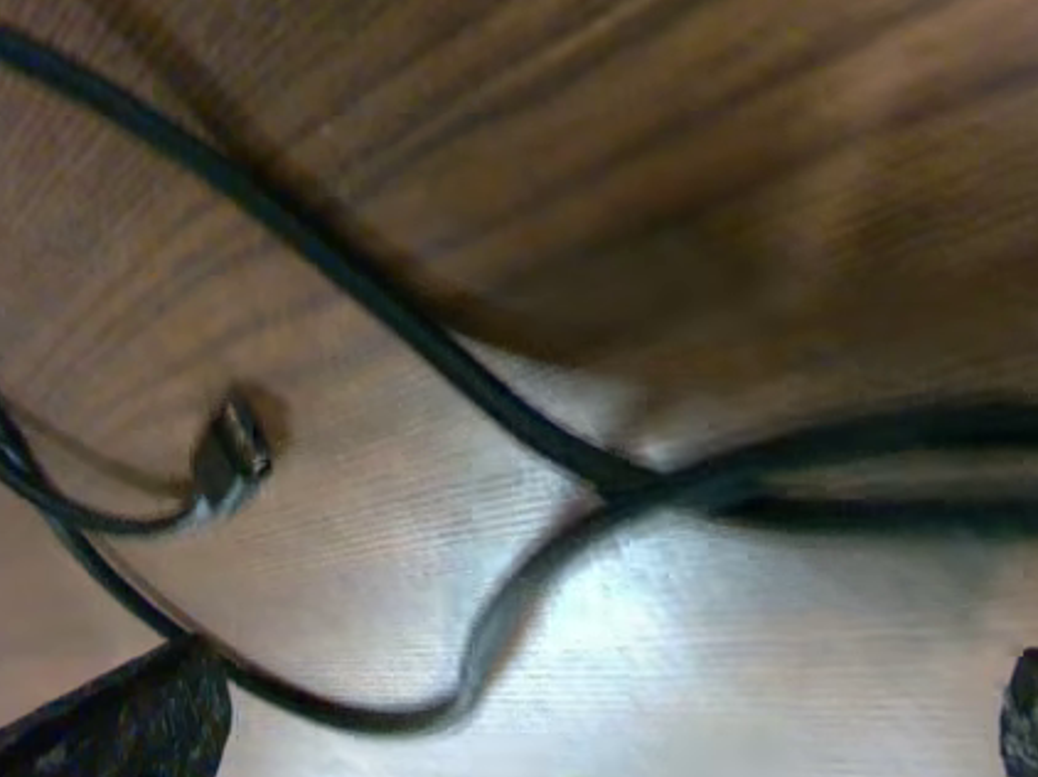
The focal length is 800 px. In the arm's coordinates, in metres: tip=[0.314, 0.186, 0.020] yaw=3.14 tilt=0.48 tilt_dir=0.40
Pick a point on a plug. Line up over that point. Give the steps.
Plug: at (232, 461)
Where the gripper would land: (711, 522)
Gap right in the image ≈ -0.095 m
Gap up in the image ≈ -0.018 m (measured in the arm's xy plane; from this camera angle, the point appears above the landing spot)
Image right, in the arm's axes = (cos(yaw), sin(yaw)) = (cos(3.14), sin(3.14)) = (-1.000, 0.002)
Image up, in the arm's axes = (-sin(yaw), cos(yaw)) = (-0.002, -1.000)
Move = gap right · image right + gap up · image up = -0.095 · (-1.000, 0.002) + (-0.018) · (-0.002, -1.000) = (0.095, 0.018) m
Target = tip + move = (0.314, 0.186) + (0.095, 0.018) = (0.409, 0.204) m
Distance to move = √(0.095² + 0.018²) = 0.097 m
Lined up before moving (within 0.02 m)? 0.097 ≥ 0.02, so no
